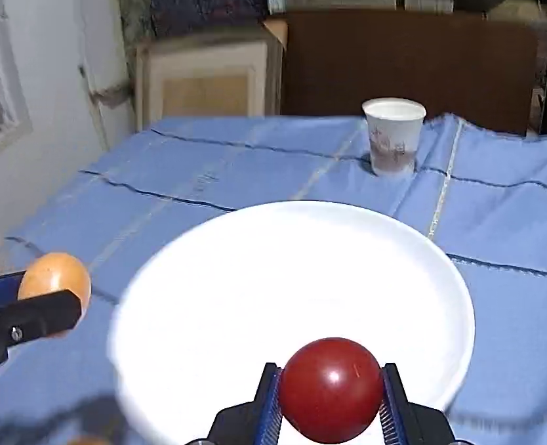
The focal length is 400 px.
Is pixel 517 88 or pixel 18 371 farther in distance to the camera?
pixel 517 88

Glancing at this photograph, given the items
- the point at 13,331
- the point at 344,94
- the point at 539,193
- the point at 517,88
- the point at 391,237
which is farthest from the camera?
the point at 344,94

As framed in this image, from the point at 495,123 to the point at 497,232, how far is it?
0.955 m

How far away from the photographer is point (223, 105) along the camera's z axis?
4.691 feet

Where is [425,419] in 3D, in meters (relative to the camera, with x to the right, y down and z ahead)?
(0.035, 0.046, 0.082)

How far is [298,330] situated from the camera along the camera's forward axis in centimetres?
29.0

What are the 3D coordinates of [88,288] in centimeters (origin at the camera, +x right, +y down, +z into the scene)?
(-9.8, 3.1, 19.5)

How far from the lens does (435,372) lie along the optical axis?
0.734 ft

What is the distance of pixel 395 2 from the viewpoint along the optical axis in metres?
1.146

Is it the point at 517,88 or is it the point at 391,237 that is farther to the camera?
the point at 517,88

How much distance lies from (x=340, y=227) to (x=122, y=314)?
0.200 m

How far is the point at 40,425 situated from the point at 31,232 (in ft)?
1.006

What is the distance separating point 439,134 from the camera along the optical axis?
558 mm

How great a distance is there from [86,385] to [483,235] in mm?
388

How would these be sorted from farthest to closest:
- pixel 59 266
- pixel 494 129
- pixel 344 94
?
pixel 344 94, pixel 494 129, pixel 59 266

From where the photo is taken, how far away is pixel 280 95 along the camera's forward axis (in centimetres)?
136.9

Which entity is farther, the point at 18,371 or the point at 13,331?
the point at 18,371

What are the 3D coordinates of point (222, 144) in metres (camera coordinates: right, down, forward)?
(-0.082, -0.125, 0.635)

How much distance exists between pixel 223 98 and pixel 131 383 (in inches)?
51.66

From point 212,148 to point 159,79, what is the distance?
1.062 m

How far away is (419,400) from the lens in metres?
0.209

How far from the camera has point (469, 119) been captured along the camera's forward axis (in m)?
1.157

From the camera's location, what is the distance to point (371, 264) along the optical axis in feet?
1.075
